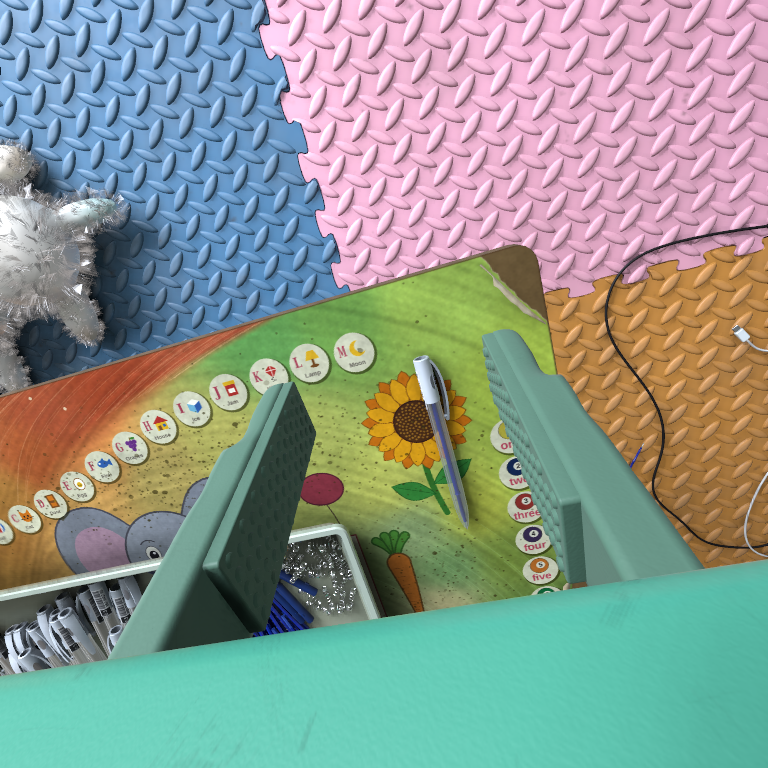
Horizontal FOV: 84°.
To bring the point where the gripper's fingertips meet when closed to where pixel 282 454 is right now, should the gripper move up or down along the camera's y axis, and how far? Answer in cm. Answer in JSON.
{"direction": "down", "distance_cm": 2.2}

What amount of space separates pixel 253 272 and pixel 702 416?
0.64m

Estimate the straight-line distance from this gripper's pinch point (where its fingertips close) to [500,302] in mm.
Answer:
129

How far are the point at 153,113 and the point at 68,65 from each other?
10.3 centimetres

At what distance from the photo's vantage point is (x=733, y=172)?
1.593 ft

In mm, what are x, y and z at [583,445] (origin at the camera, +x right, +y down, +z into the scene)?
(36, 11, 77)

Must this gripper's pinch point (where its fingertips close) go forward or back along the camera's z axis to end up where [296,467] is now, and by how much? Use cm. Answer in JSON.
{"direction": "back", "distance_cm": 2.3}

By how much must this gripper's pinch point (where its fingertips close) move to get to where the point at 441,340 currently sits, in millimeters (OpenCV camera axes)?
(32, -24, 112)

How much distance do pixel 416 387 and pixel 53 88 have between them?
584mm

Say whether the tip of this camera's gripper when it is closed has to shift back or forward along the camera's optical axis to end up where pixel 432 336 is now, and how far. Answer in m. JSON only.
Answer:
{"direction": "forward", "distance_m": 0.112}

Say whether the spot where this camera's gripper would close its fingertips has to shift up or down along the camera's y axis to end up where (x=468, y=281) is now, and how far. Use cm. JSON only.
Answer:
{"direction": "up", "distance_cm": 5.6}

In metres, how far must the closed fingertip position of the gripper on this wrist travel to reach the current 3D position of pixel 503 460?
0.17

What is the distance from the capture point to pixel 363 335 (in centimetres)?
26.0

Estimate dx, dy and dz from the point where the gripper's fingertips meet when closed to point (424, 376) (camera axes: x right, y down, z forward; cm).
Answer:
(2.1, -0.2, 11.0)

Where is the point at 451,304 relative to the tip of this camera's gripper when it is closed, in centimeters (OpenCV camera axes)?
(3.6, -4.4, 10.4)

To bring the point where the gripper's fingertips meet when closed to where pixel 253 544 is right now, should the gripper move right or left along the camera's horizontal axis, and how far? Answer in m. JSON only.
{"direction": "left", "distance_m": 0.031}

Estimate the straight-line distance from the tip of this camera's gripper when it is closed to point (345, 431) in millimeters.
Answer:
144

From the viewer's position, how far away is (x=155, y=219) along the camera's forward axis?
543mm

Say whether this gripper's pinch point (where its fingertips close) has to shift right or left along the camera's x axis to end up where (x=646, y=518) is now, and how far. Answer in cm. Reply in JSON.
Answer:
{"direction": "right", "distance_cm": 3.5}

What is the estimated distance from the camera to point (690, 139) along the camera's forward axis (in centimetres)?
47.6
